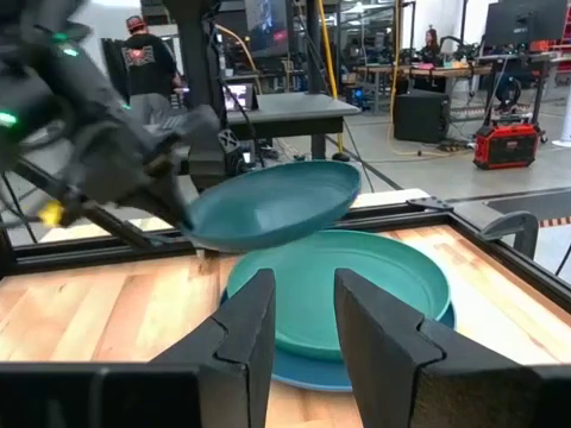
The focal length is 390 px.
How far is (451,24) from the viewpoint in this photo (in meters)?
4.764

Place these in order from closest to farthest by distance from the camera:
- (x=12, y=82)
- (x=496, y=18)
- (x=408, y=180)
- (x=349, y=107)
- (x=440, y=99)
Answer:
(x=12, y=82) → (x=349, y=107) → (x=408, y=180) → (x=496, y=18) → (x=440, y=99)

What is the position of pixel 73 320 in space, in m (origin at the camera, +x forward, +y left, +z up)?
(0.463, 0.262, -0.132)

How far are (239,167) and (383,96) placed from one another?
5107 millimetres

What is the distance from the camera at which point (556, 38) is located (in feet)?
11.496

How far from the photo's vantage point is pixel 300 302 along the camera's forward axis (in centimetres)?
45.0

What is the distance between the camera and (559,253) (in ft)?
6.856

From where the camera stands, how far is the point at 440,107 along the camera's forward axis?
4.037m

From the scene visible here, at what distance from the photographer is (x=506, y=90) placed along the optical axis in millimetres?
3905

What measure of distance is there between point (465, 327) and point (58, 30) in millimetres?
475

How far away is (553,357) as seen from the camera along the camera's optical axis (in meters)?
0.375

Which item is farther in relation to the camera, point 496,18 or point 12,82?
point 496,18

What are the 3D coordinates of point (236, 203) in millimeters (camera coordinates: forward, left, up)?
(446, 58, 12)

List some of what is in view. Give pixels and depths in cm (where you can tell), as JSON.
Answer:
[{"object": "dark-teal plate", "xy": [276, 202], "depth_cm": 43.6}, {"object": "teal plate", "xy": [386, 288]}]

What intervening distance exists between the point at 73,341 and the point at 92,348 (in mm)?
31

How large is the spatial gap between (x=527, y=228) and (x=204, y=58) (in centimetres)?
52.1

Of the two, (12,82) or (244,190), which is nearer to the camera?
(12,82)

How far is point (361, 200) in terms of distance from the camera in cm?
76.9
